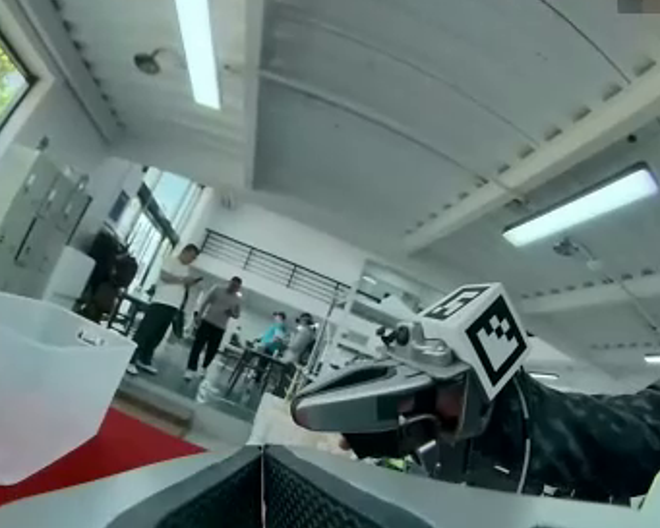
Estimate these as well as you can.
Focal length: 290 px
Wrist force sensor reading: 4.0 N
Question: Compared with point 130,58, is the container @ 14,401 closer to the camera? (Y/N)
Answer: Y

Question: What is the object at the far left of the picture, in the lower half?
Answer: A translucent white plastic bin

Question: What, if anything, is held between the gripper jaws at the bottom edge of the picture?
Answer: Nothing visible

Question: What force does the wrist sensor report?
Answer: 4.0 N

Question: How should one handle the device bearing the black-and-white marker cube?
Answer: Grasp it by its body and avoid knocking the marker cube or pulling on the cable.

